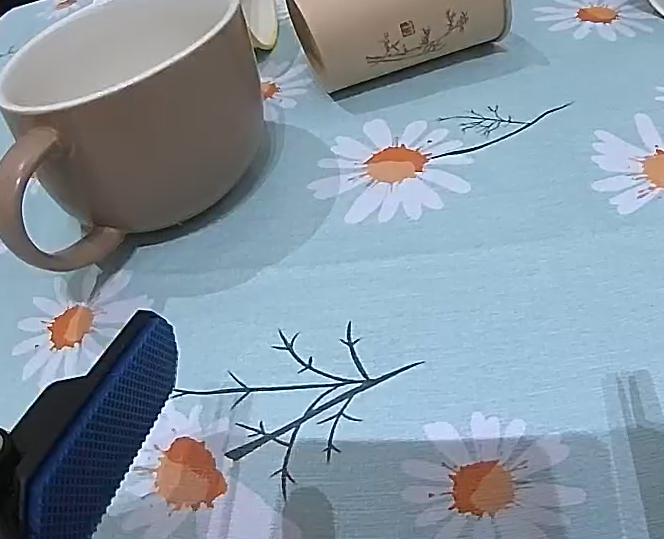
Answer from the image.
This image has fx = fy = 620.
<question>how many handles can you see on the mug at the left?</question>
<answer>just one</answer>
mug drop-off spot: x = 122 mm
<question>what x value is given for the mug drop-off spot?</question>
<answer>122 mm</answer>
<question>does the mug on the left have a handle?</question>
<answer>yes, it has a handle.</answer>
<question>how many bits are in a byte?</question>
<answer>eight bits</answer>
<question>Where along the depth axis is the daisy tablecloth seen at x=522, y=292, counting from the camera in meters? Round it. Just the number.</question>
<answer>0.18</answer>
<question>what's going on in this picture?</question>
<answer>a brownish mug and a beige cup lying on its side are on a light blue tablecloth printed with white daisies, with a blue and black gripper finger at the lower left.</answer>
